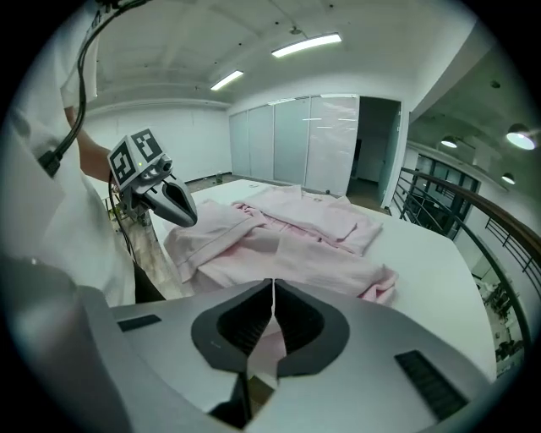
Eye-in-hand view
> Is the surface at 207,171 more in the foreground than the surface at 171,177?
no
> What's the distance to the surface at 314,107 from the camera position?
about 2.26 meters
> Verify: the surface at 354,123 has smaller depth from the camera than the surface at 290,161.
yes
